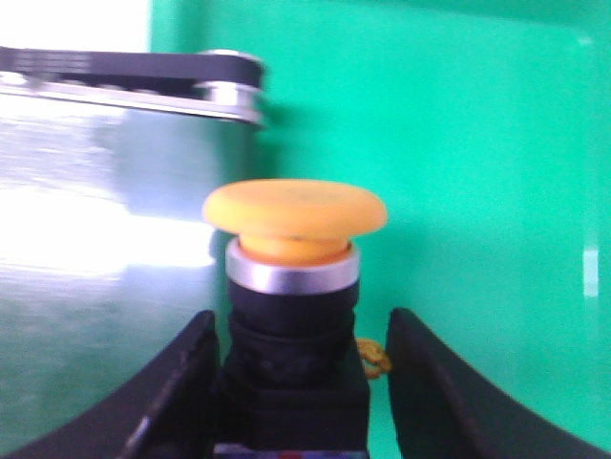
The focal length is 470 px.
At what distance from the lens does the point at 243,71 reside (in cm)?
18.9

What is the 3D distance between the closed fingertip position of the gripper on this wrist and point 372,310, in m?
0.145

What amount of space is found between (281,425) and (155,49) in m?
0.205

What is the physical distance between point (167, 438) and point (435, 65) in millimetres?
253

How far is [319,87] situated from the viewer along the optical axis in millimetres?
262

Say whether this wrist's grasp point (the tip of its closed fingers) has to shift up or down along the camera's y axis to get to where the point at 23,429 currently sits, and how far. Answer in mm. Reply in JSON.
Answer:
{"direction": "down", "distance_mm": 45}

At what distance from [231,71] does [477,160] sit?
6.22 inches

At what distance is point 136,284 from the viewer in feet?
0.588

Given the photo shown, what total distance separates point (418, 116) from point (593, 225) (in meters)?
0.118

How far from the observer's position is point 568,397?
26.7cm

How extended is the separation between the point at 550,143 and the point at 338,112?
5.00 inches

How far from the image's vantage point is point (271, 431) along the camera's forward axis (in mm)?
66

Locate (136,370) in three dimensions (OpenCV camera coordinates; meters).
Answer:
(-0.062, 0.057, 0.179)

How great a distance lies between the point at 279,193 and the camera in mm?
103

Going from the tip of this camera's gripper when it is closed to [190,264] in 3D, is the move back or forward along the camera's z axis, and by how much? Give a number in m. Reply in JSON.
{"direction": "forward", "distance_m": 0.065}

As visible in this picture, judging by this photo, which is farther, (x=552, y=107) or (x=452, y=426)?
(x=552, y=107)

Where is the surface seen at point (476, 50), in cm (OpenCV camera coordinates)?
(10.3, -9.9, 27.9)

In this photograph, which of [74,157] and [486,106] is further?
[486,106]

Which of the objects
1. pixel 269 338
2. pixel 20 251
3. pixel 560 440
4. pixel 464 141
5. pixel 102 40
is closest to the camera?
pixel 560 440

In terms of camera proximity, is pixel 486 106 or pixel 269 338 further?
pixel 486 106

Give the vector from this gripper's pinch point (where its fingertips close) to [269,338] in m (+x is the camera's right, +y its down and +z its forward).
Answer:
(-0.009, -0.008, -0.023)

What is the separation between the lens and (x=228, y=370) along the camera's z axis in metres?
0.094

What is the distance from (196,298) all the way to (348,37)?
172mm

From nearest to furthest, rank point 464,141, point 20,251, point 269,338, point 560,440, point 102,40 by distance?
point 560,440 → point 269,338 → point 20,251 → point 102,40 → point 464,141

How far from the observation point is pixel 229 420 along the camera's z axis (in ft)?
0.227

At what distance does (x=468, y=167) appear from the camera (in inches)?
10.75

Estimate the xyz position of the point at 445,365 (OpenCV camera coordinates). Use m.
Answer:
(0.027, 0.028, 0.089)
